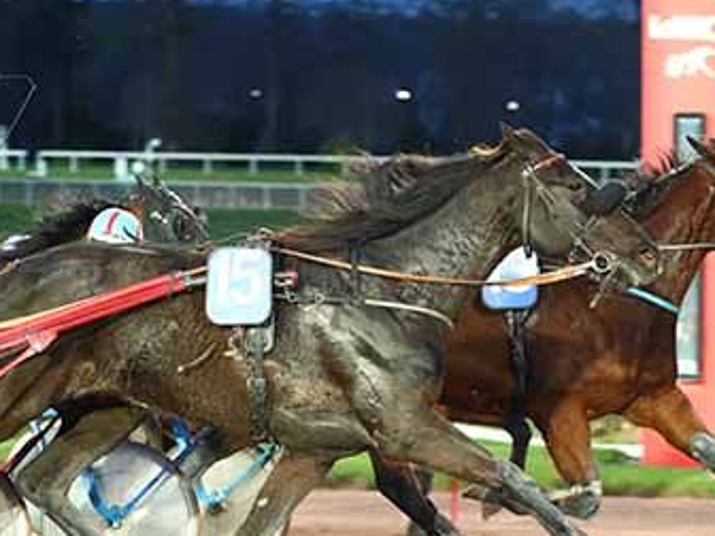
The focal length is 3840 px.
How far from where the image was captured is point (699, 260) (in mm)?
15711

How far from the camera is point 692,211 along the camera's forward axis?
15779 millimetres

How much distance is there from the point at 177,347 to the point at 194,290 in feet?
0.70

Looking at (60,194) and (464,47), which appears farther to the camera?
(464,47)

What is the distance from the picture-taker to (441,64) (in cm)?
7880

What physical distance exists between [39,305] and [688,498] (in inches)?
297

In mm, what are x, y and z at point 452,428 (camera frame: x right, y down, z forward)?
(319, 542, 12943)

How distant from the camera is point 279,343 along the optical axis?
13.1 metres

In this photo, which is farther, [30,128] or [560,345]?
[30,128]

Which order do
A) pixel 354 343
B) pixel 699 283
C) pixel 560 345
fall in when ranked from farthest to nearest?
pixel 699 283 > pixel 560 345 > pixel 354 343

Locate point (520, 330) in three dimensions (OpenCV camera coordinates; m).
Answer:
(0.65, 0.25, 15.35)

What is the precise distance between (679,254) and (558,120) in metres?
60.2

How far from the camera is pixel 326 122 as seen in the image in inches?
3043

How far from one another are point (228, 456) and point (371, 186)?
143 centimetres

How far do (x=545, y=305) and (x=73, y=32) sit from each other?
2120 inches

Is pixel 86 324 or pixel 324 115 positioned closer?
pixel 86 324

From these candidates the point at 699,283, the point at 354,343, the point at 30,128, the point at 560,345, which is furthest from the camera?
the point at 30,128

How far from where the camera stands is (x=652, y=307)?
50.5 feet

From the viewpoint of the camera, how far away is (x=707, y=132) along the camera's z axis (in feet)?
67.7

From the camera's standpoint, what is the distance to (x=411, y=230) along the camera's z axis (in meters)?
13.4

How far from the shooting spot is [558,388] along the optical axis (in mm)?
15392

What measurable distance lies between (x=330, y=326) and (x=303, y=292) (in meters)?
0.19

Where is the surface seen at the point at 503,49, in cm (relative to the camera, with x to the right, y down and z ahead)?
(296, -443, 7816)
